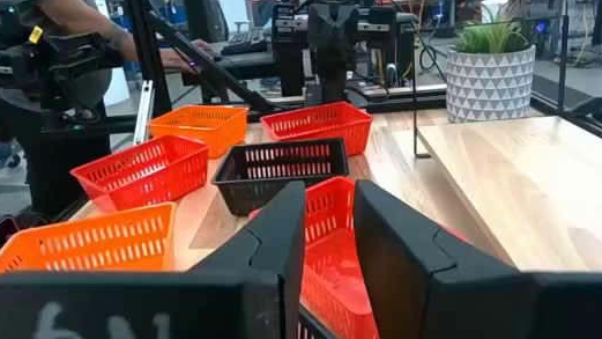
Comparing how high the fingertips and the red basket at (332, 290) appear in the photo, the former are higher.
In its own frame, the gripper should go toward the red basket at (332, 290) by 0.5 in to the right and 5.1 in down.
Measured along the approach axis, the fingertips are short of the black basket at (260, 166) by 15.8 in.
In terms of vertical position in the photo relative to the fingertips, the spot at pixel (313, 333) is further down.
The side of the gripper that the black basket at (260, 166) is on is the left.
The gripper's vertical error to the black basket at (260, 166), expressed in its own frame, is 7.1 in down.
